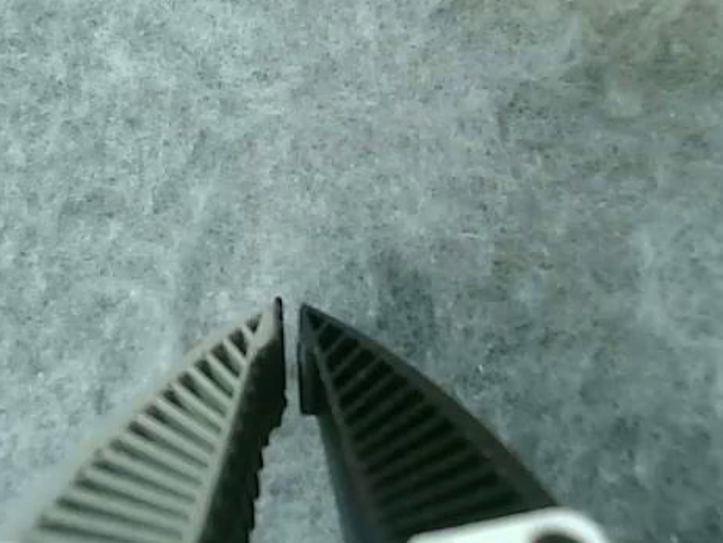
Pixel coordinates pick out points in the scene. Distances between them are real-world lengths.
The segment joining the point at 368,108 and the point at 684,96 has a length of 7.0 centimeters.
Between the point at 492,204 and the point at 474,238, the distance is 0.9 centimeters.
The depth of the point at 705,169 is 15.3 centimeters.
